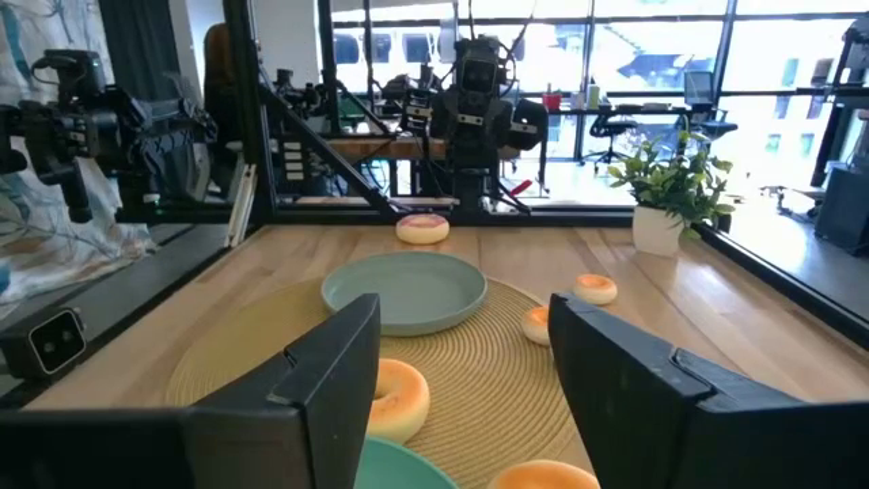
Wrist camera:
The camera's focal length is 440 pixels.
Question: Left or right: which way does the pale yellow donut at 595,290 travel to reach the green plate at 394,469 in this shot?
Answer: left

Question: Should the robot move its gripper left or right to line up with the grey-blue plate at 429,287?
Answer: left

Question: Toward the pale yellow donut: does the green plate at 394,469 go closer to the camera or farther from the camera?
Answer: farther

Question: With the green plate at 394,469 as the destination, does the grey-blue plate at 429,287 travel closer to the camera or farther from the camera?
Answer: closer

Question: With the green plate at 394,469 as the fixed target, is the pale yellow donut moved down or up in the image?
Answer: down

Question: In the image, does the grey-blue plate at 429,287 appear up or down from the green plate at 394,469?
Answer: up

